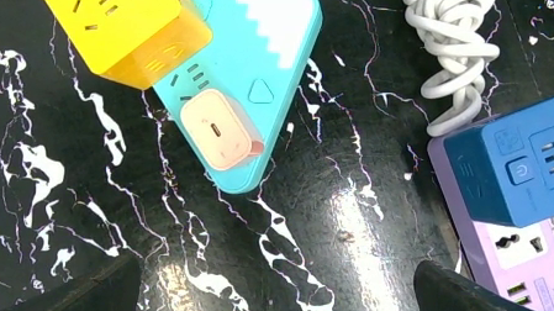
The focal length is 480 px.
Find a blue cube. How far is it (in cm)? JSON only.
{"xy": [527, 165], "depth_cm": 25.0}
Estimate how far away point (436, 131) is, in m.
0.318
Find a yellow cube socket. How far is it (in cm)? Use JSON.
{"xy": [119, 3], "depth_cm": 24.4}
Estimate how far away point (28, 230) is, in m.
0.330
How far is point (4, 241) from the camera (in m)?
0.329
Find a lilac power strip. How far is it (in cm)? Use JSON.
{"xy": [513, 262], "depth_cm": 31.4}
